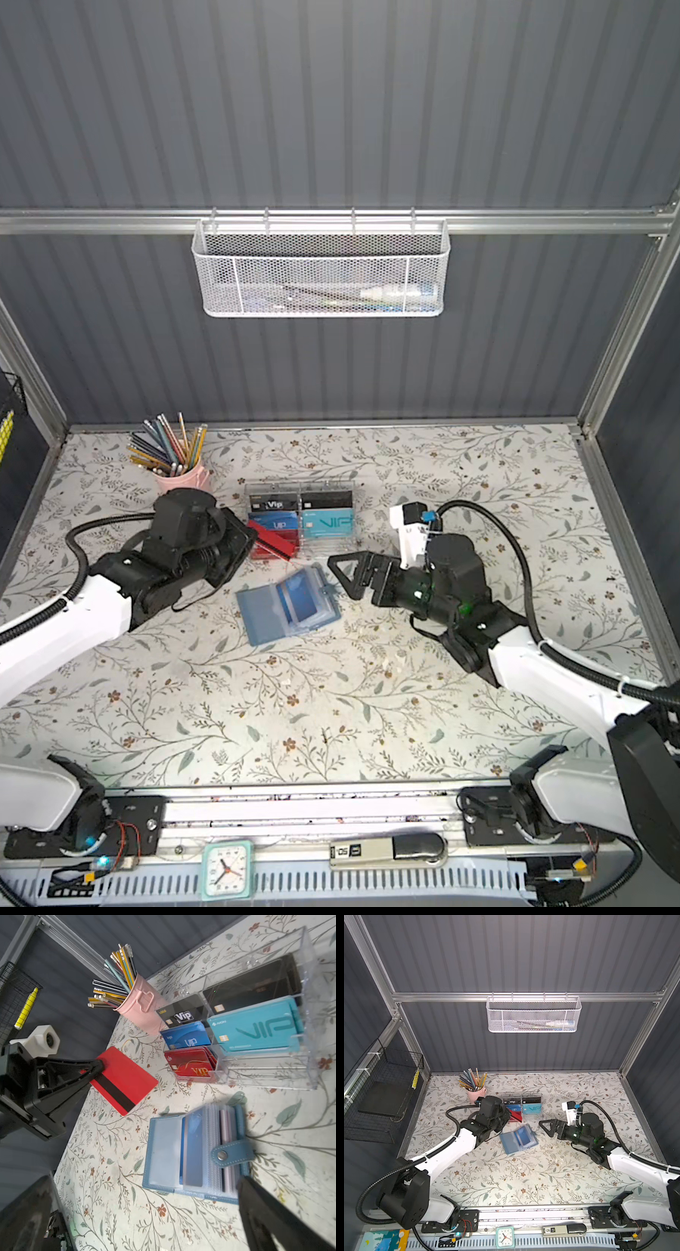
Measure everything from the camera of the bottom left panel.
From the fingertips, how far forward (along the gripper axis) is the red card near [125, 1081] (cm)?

12.7cm

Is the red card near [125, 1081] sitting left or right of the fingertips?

left

